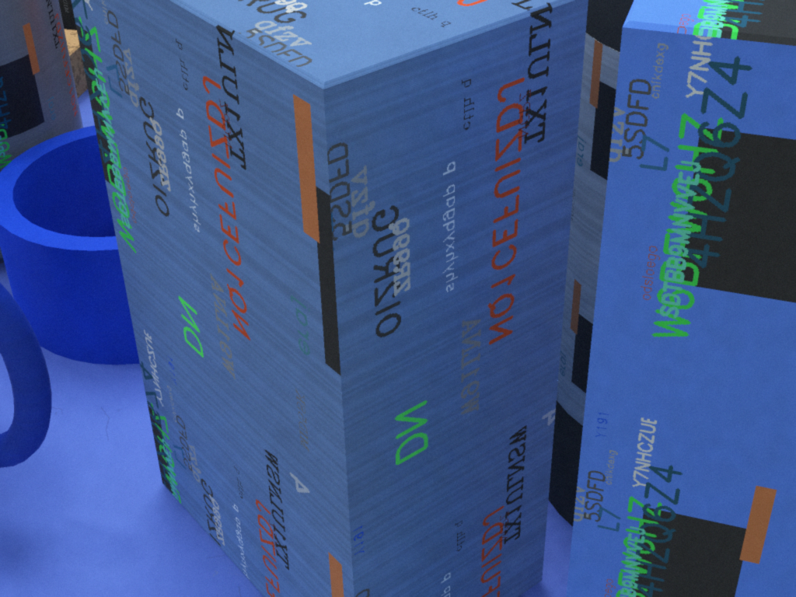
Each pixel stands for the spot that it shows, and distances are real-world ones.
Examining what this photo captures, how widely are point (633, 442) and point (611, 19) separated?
96 millimetres

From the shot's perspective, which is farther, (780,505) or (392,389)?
(392,389)

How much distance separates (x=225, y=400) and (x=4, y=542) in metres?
0.102

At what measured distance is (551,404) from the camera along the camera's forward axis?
291 mm

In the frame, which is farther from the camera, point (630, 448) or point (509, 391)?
point (509, 391)

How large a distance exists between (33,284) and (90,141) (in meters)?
0.073

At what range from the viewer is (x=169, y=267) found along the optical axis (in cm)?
28.8

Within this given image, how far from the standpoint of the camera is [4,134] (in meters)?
0.433

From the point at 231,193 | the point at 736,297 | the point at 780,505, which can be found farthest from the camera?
the point at 231,193

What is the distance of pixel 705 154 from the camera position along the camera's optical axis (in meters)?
0.182

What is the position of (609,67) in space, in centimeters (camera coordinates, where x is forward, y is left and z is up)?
(26.3, -4.7, 5.2)

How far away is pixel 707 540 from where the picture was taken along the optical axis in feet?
0.748

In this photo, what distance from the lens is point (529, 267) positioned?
10.18 inches

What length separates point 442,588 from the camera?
298mm

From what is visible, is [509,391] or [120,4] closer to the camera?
[120,4]

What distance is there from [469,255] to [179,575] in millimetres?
148

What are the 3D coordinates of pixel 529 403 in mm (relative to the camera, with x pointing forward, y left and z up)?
(284, -32, -25)

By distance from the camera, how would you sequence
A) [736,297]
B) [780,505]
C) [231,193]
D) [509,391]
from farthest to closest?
[509,391], [231,193], [780,505], [736,297]

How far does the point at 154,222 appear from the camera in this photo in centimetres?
28.5

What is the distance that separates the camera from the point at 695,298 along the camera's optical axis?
0.648ft

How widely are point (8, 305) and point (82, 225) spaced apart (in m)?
0.168

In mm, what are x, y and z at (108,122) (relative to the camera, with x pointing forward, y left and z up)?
(283, 70, 42)
